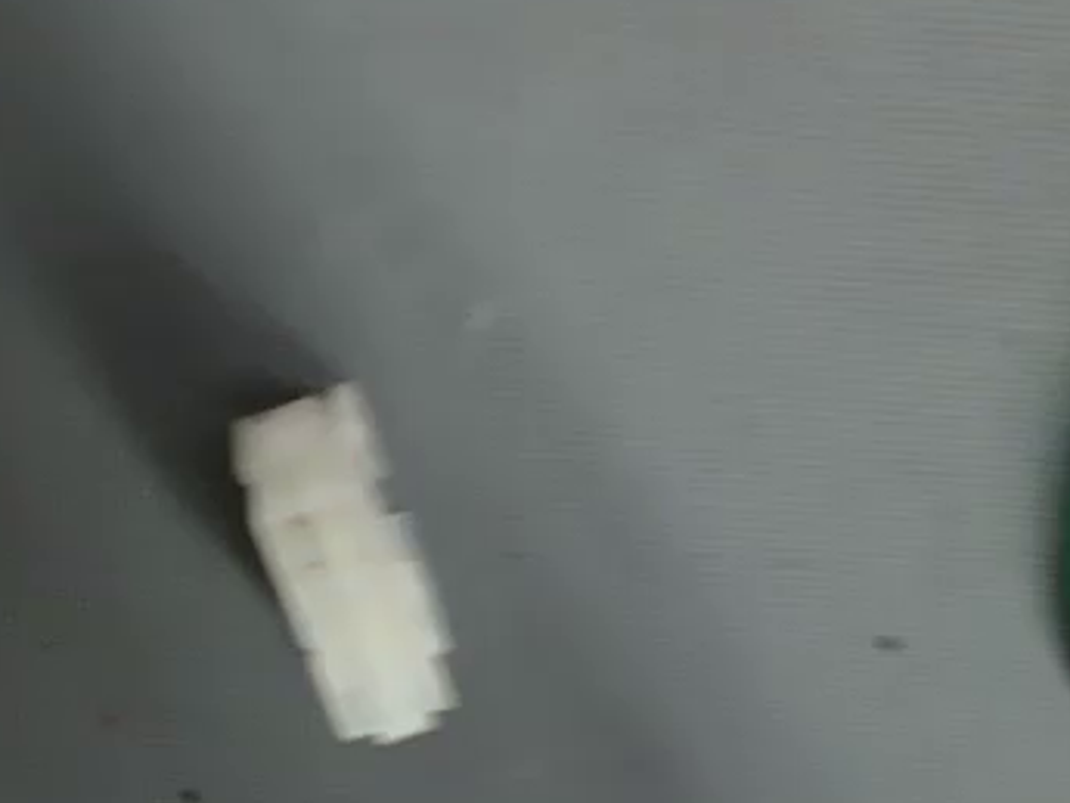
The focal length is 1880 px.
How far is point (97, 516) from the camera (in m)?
0.182
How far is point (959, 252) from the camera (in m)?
0.180
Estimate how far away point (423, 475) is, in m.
0.184
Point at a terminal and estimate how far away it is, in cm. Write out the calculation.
Location: (348, 562)
Edge pixels: (282, 400), (407, 740)
Span in the image = √((407 - 282)² + (740 - 400)²) = 362 px
Actual span ≈ 3.3 cm
Distance from the camera = focal length · actual span / span in the image = 1880 · 3.3 / 362 = 17.1 cm
